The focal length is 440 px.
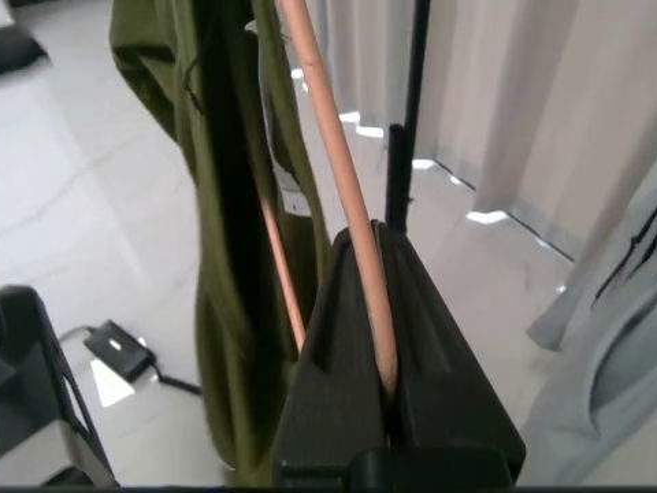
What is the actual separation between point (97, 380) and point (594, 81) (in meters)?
1.545

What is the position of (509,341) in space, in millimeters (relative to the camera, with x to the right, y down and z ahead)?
(522, 273, 1256)

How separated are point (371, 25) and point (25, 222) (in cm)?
153.3

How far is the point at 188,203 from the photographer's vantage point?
169.0 centimetres

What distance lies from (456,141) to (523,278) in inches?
23.18

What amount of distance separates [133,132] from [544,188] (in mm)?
1758

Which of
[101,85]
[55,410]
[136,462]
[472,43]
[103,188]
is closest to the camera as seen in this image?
[55,410]

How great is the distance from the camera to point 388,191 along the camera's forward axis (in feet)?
2.656

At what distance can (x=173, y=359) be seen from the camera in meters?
1.251

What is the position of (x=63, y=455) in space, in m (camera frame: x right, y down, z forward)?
(-0.235, 0.185, 0.388)

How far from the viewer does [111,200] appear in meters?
1.739

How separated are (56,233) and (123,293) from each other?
0.465 metres

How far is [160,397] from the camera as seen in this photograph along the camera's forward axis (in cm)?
117.7

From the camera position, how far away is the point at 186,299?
4.567 feet

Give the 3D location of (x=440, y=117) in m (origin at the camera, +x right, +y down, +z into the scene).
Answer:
(0.431, -0.498, 1.688)

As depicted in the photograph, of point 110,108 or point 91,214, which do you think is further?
point 110,108

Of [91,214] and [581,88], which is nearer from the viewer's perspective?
[581,88]

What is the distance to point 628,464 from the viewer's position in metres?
1.027

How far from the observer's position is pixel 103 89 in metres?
2.340

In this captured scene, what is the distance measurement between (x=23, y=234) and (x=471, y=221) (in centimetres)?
166.6

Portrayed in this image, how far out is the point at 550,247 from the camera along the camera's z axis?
1.455 metres

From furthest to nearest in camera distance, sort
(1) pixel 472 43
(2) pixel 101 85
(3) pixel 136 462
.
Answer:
(2) pixel 101 85 > (1) pixel 472 43 > (3) pixel 136 462

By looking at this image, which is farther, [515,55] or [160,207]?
[160,207]
